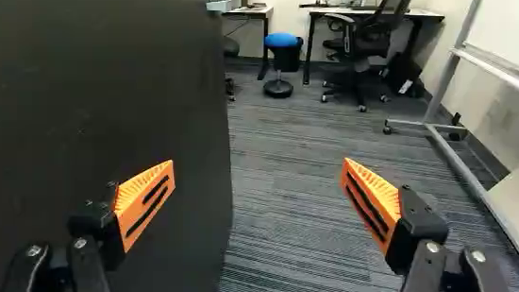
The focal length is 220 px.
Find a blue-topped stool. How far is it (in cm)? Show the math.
Pixel: (284, 43)
Edges: (275, 97), (284, 33)
Apparent span = sqrt((284 - 275)^2 + (97 - 33)^2) = 65 px
Physical span: about 61.6 cm
Depth = focal length * physical span / apparent span = 220 * 61.6 / 65 = 208.5 cm
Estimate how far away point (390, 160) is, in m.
1.481
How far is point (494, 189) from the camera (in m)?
1.125
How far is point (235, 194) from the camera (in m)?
1.253
